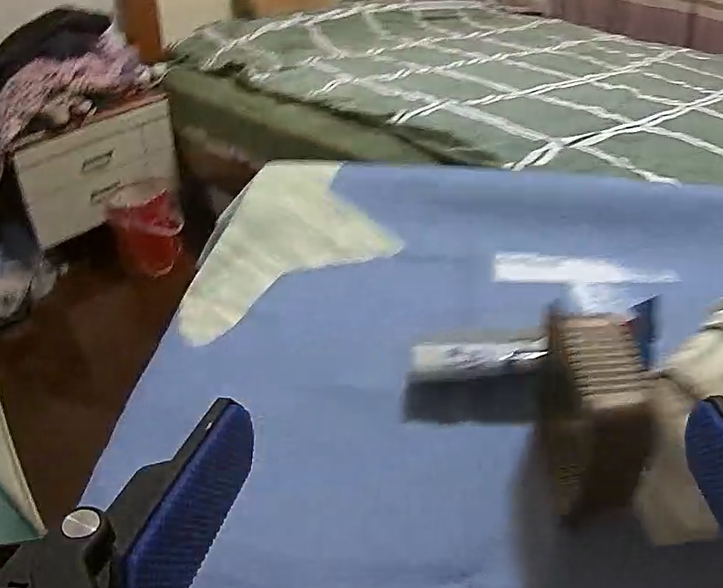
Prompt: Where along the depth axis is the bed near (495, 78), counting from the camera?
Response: about 147 cm

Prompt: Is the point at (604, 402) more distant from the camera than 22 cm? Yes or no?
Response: no

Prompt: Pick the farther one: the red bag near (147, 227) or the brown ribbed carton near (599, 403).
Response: the red bag

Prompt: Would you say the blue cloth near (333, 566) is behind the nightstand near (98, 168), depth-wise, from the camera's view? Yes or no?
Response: no

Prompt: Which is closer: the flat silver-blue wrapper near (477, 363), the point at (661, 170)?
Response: the flat silver-blue wrapper near (477, 363)

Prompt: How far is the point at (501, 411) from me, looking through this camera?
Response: about 25 cm

